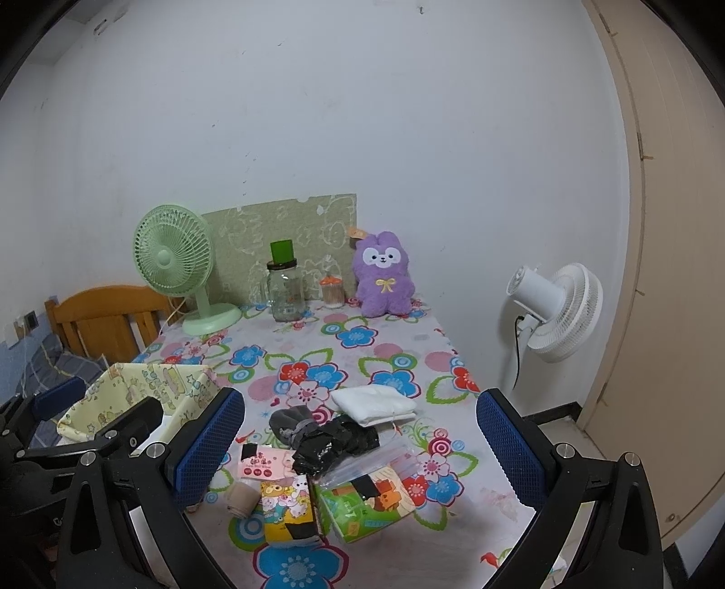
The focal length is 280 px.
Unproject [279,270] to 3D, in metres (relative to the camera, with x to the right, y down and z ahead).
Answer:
(-0.182, -0.091, 0.613)

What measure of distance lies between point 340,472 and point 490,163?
2.654 feet

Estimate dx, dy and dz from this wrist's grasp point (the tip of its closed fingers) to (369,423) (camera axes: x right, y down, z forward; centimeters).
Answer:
(1.0, 8.8, 16.0)

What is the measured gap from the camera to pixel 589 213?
0.696 metres

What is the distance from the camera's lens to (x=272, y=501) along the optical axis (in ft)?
0.683

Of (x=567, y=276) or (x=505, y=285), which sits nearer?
(x=567, y=276)

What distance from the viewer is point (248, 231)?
27.85 inches

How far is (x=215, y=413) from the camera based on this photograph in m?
0.086

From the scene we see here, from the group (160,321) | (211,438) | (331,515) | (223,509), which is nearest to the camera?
(211,438)

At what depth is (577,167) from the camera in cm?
63.6

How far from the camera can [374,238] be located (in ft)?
2.297

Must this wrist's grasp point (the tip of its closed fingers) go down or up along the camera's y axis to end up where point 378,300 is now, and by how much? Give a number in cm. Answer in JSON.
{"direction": "up", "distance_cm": 6.0}

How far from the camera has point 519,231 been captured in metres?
0.728

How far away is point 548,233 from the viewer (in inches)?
28.68

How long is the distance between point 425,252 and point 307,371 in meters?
0.476

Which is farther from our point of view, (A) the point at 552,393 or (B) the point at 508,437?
(A) the point at 552,393

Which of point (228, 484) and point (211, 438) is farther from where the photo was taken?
point (228, 484)

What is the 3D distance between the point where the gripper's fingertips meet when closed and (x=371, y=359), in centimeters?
35.7

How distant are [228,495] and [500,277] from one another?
2.797 feet

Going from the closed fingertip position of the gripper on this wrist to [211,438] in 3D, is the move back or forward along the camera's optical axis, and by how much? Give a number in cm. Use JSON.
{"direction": "back", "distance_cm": 5.2}

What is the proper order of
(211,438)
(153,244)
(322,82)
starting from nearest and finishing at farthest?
(211,438)
(153,244)
(322,82)

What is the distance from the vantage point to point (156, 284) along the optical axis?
0.520 meters

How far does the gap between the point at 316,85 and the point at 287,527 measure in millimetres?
874

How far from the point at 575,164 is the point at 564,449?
40.47 inches

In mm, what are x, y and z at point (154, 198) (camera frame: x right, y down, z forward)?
(-635, -347, 638)

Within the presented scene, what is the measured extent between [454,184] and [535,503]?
2.524 feet

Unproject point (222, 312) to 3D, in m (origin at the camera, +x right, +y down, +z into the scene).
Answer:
(-0.365, 0.005, 0.680)
